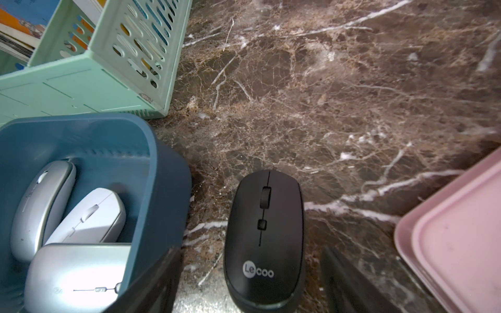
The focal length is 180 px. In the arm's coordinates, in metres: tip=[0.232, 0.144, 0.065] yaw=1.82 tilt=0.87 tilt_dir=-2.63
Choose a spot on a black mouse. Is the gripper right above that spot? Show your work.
Black mouse: pixel (265, 232)
Where the gripper would land: (260, 252)
Gap right in the image: about 0.003 m
Gap up in the image: about 0.013 m
Image right, in the arm's axes = (cos(yaw), sin(yaw)) = (cos(1.82), sin(1.82)) = (-0.247, 0.969)
Image up, in the arm's axes = (-sin(yaw), cos(yaw)) = (-0.969, -0.247)
Move = gap right * image right + gap up * image up = 0.003 * (-0.247, 0.969) + 0.013 * (-0.969, -0.247) = (-0.013, 0.000) m
Goal = tip + move = (0.232, 0.144) + (-0.013, 0.000) = (0.219, 0.144) m
Distance to move = sqrt((-0.013)^2 + 0.000^2) = 0.013 m
Lined up (within 0.02 m)? 0.013 < 0.02, so yes
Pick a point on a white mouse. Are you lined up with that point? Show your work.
White mouse: pixel (93, 224)
Where the gripper would land: (260, 252)
Gap right in the image: about -0.163 m
Gap up in the image: about 0.016 m
Image right, in the arm's axes = (cos(yaw), sin(yaw)) = (cos(1.82), sin(1.82)) = (-0.247, 0.969)
Image up, in the arm's axes = (-sin(yaw), cos(yaw)) = (-0.969, -0.247)
Move = gap right * image right + gap up * image up = -0.163 * (-0.247, 0.969) + 0.016 * (-0.969, -0.247) = (0.025, -0.162) m
Goal = tip + move = (0.232, 0.144) + (0.025, -0.162) = (0.257, -0.018) m
Distance to move = sqrt(0.025^2 + (-0.162)^2) = 0.164 m
Lined up (within 0.02 m)? 0.164 >= 0.02, so no
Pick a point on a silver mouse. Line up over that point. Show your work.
Silver mouse: pixel (40, 209)
Where the gripper would land: (260, 252)
Gap right in the image: about -0.246 m
Gap up in the image: about 0.031 m
Image right, in the arm's axes = (cos(yaw), sin(yaw)) = (cos(1.82), sin(1.82)) = (-0.247, 0.969)
Image up, in the arm's axes = (-sin(yaw), cos(yaw)) = (-0.969, -0.247)
Move = gap right * image right + gap up * image up = -0.246 * (-0.247, 0.969) + 0.031 * (-0.969, -0.247) = (0.031, -0.246) m
Goal = tip + move = (0.232, 0.144) + (0.031, -0.246) = (0.263, -0.102) m
Distance to move = sqrt(0.031^2 + (-0.246)^2) = 0.248 m
Lined up to begin with (within 0.02 m)? 0.248 >= 0.02, so no
